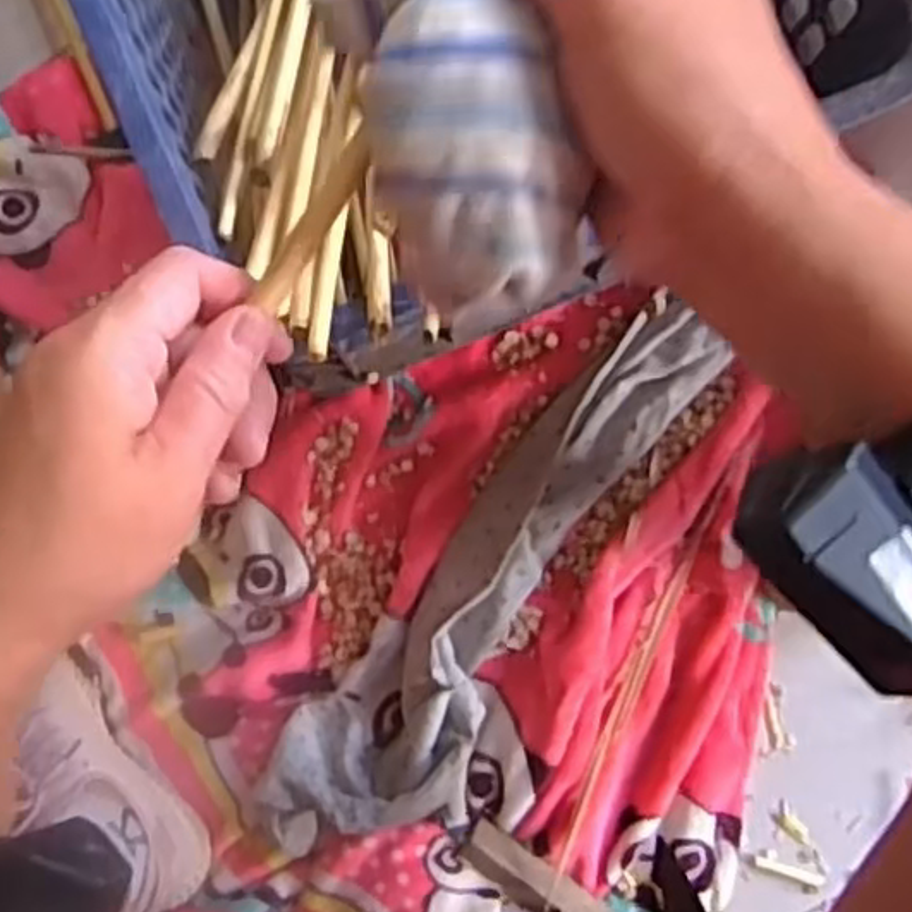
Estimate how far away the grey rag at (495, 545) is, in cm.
75.8
